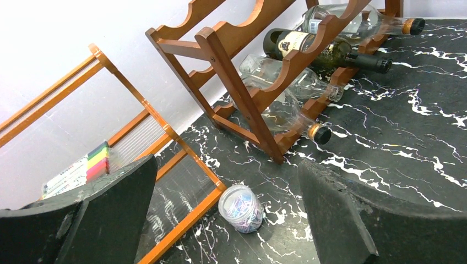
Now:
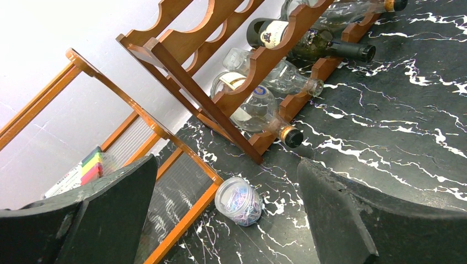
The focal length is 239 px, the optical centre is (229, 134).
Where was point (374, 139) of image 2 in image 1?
[376, 160]
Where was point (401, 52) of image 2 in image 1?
[405, 81]
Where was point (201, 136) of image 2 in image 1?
[205, 141]
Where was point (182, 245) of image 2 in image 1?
[179, 246]
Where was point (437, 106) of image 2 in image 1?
[436, 136]
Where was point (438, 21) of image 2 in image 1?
[441, 56]
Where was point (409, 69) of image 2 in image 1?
[412, 98]
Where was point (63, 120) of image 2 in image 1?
[70, 112]
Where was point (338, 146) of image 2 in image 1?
[341, 164]
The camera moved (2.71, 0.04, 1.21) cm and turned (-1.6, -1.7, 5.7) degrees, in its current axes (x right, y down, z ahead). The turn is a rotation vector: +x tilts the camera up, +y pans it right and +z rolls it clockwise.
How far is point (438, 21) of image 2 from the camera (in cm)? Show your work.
Same point in image 1: (441, 56)
Lens distortion: small
Without the rotation = (441, 56) rotated by (1.6, 1.7, -5.7) degrees = (447, 24)
Disparity in x = 447 - 438 = 9 px, too small to triangulate
Depth ≈ 39.7 cm
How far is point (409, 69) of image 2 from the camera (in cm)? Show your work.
Same point in image 1: (412, 98)
Lens distortion: small
Without the rotation = (412, 98) rotated by (1.6, 1.7, -5.7) degrees = (420, 71)
Disparity in x = 420 - 409 = 11 px
Pixels from centre = 420 - 229 = 191 px
Depth = (focal length × move right - pixels from centre × move ahead) / disparity = (239 × 2.71 - 191 × 1.21) / 11 = (647.69 - 231.11) / 11 = 416.58 / 11 = 37.9 cm
